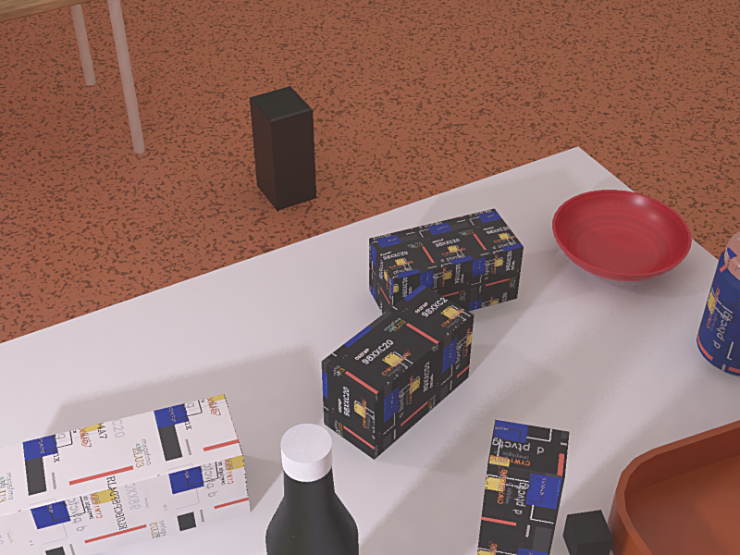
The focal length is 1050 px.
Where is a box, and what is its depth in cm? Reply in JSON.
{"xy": [448, 262], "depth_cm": 98.8}
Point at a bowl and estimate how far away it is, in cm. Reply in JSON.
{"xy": [621, 235], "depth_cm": 112.1}
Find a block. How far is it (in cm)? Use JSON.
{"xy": [587, 534], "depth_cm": 80.9}
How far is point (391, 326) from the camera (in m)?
0.905
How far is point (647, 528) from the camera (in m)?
0.843
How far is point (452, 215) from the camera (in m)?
1.152
